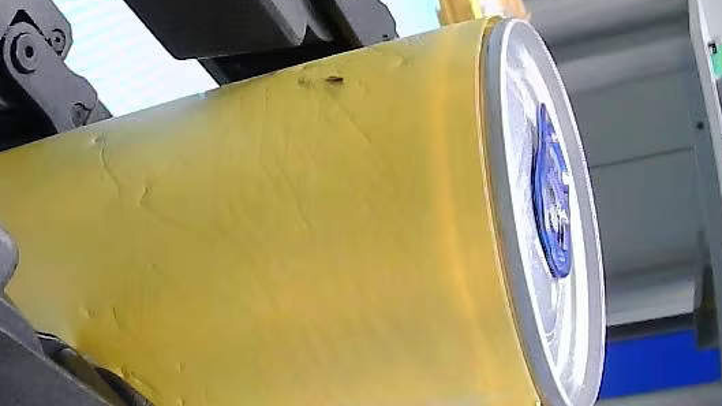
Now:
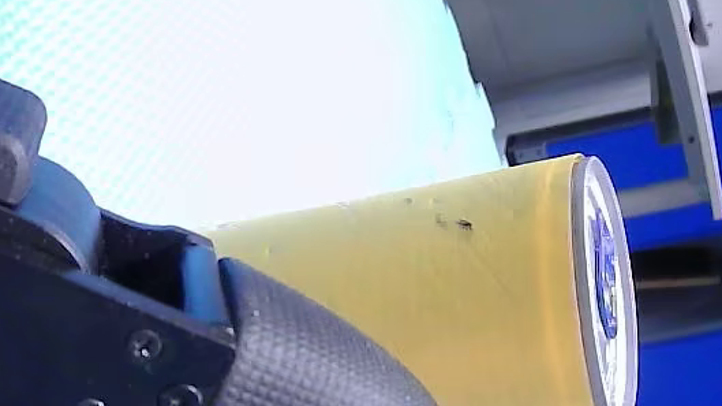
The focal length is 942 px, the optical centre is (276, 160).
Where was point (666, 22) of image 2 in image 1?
[717, 219]
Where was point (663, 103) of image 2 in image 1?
[706, 305]
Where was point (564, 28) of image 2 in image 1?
[616, 228]
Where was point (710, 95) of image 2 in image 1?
out of view
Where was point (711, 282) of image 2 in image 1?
out of view
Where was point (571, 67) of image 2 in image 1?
[618, 269]
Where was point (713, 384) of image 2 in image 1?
out of view
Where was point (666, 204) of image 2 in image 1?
out of view
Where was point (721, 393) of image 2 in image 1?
out of view
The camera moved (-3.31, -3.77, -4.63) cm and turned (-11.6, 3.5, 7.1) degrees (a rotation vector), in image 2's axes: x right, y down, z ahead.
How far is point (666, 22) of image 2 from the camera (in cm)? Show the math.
Same point in image 1: (717, 219)
Lens distortion: too large to triangulate
Estimated depth ~ 159.9 cm
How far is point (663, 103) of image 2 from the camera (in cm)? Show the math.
Same point in image 1: (706, 305)
Lens distortion: too large to triangulate
Estimated depth ~ 189.1 cm
